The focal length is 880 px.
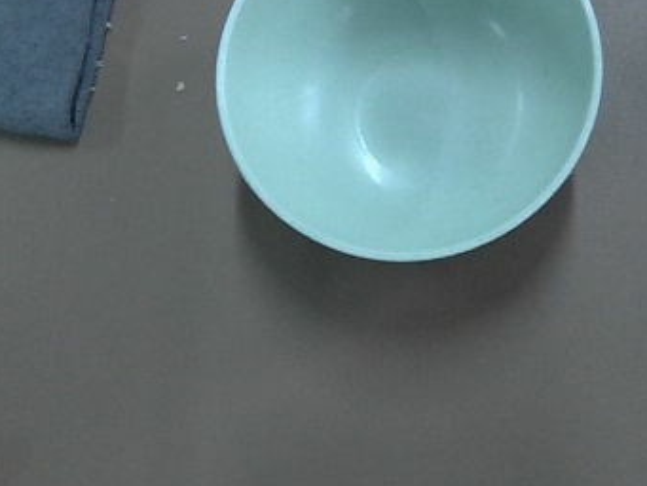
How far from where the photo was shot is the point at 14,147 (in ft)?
1.295

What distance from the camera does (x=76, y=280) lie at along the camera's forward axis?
14.93 inches

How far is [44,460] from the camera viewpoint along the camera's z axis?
37.1 cm

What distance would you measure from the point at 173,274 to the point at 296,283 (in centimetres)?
5.2

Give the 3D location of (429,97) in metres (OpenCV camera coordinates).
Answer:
(0.043, -0.058, 0.348)

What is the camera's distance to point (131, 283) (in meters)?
0.374

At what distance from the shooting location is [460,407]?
0.336 meters

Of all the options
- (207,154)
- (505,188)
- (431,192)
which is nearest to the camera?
(505,188)

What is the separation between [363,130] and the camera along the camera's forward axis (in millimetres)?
351

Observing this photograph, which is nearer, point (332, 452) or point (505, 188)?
point (505, 188)

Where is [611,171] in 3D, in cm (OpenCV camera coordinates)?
(11.3, -2.8, 33.5)

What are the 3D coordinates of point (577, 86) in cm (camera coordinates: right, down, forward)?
(8.7, -5.4, 29.4)

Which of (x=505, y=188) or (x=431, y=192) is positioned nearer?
(x=505, y=188)

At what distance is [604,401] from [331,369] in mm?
106

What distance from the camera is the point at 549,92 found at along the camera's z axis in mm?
315

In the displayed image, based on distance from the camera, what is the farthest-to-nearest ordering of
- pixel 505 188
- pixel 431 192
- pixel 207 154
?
1. pixel 207 154
2. pixel 431 192
3. pixel 505 188

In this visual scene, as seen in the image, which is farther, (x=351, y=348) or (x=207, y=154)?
(x=207, y=154)

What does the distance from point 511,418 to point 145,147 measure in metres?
0.189

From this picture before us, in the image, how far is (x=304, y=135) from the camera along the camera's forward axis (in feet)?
1.118

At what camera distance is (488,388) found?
335 mm

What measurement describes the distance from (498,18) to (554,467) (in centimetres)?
17.3

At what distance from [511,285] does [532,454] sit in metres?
0.064

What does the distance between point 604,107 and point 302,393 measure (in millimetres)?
165
